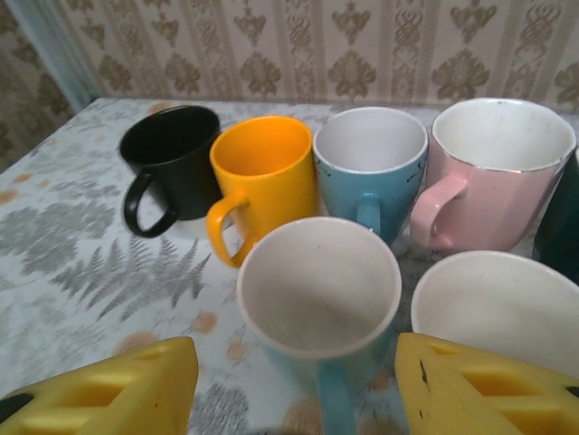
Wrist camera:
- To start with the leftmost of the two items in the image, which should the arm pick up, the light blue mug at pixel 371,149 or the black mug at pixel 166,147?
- The black mug.
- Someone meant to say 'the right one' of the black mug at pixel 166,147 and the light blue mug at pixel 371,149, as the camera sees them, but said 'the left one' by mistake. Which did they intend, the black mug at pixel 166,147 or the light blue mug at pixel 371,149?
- The light blue mug.
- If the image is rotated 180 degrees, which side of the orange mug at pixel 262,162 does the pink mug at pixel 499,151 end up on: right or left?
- Left.
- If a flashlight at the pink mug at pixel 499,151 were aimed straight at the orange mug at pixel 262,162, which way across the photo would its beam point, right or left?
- Left.
